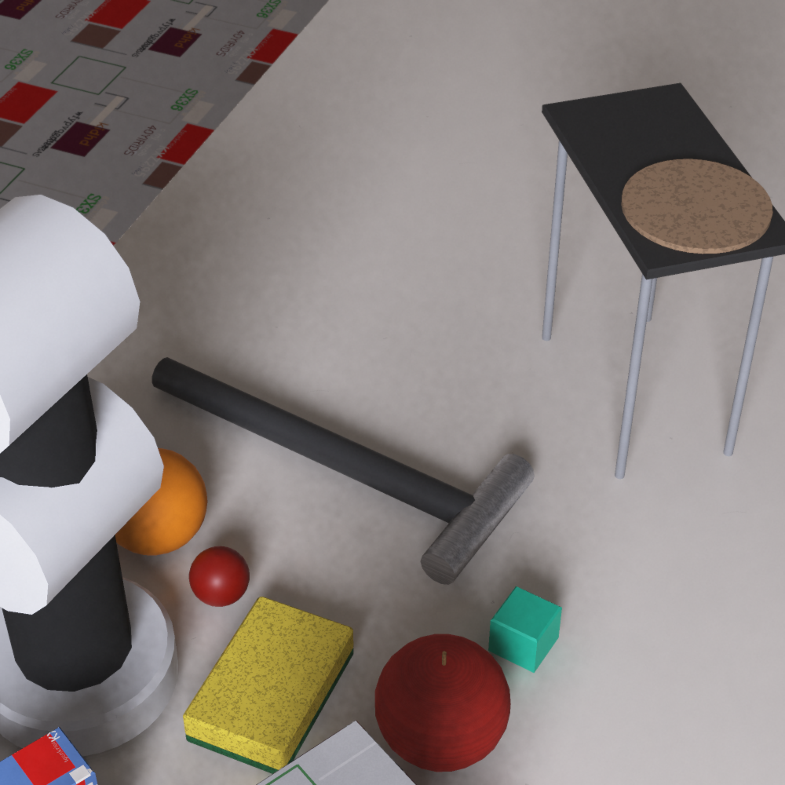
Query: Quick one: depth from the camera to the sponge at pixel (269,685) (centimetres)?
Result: 100.3
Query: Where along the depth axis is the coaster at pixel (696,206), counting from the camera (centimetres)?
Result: 105.5
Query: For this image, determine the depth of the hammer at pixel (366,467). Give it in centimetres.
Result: 114.4
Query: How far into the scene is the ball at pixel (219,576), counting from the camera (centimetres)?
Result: 105.4
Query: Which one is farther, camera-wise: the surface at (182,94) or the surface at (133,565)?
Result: surface at (182,94)
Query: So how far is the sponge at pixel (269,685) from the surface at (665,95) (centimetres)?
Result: 49.8
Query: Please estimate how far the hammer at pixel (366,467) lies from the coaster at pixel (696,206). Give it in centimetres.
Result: 28.9
